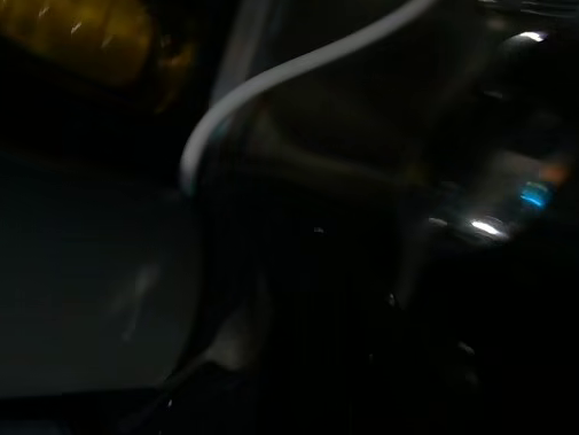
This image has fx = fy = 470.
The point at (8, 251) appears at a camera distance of 12 cm.
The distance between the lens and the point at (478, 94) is 39 cm.
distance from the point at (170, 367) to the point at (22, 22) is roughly 26 cm
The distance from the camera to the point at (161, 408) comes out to 13 cm.
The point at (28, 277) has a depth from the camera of 12 cm.
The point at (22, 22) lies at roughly 28 cm from the camera.
